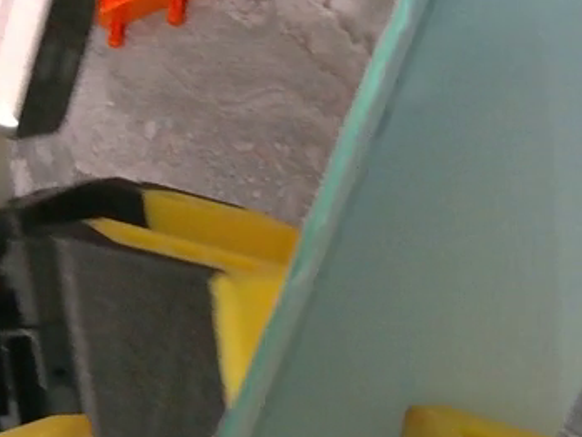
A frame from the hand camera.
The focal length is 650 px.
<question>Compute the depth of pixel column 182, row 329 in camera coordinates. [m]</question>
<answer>Close to 0.141 metres.</answer>
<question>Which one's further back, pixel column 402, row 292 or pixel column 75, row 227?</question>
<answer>I'd go with pixel column 75, row 227.</answer>
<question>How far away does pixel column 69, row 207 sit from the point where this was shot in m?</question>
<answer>0.189 metres, roughly.</answer>
